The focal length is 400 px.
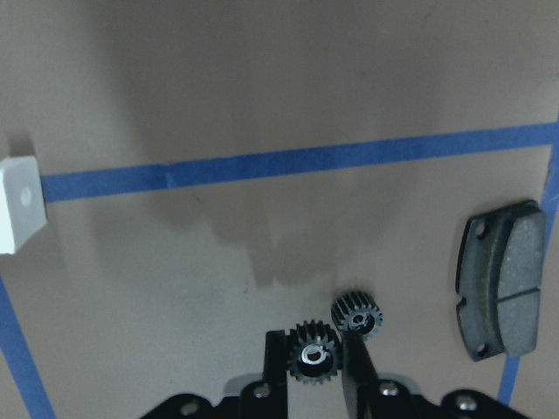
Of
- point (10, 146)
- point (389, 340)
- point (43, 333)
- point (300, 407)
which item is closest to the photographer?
point (300, 407)

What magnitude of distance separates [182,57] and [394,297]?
141 mm

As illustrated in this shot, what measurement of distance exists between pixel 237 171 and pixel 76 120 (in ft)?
0.189

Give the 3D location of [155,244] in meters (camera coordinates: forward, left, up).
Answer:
(0.160, 0.050, -0.013)

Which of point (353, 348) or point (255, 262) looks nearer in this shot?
point (353, 348)

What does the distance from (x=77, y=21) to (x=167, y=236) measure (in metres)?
0.079

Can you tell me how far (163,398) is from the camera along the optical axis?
0.625 ft

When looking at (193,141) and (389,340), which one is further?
(389,340)

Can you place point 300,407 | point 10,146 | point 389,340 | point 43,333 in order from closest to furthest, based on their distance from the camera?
1. point 300,407
2. point 10,146
3. point 43,333
4. point 389,340

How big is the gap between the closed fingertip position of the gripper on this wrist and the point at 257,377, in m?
0.050

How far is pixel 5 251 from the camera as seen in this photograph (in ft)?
0.405

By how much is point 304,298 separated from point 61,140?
117mm

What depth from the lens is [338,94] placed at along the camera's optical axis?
15.2cm

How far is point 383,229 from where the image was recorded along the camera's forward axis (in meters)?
0.179

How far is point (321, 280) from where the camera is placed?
0.183 meters

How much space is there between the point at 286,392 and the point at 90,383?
0.111 m

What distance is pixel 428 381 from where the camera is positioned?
22.5cm

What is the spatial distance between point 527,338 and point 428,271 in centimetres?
7.2

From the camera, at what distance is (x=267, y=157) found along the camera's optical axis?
15.6cm

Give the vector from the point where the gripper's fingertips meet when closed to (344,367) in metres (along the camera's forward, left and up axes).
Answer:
(-0.027, -0.008, 0.006)

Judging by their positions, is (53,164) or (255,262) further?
(255,262)

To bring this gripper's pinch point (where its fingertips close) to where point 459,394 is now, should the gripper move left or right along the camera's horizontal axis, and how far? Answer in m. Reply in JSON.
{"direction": "right", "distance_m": 0.035}

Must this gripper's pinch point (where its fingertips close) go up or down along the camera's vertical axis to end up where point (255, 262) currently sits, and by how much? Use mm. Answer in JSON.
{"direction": "up", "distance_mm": 36}

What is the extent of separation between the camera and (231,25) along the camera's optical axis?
13.6 cm

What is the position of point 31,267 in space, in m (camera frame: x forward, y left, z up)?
(0.153, 0.095, -0.021)

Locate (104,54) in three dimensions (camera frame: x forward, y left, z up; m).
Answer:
(0.131, 0.058, 0.051)

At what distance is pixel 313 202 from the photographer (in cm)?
16.7
